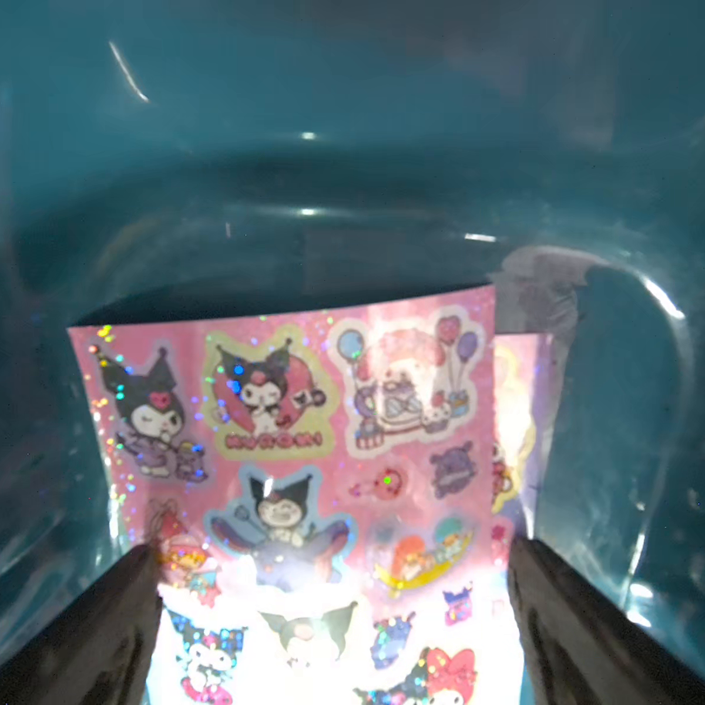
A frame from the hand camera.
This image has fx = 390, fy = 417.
**Question:** Tell me the distance from the camera to the top sheet at pixel (287, 396).
**Answer:** 82 mm.

**Question:** how much do we translate the arm in the plane perpendicular to the gripper's axis to target the top sheet at pixel (287, 396)
**Answer:** Left: 11 mm; up: 42 mm.

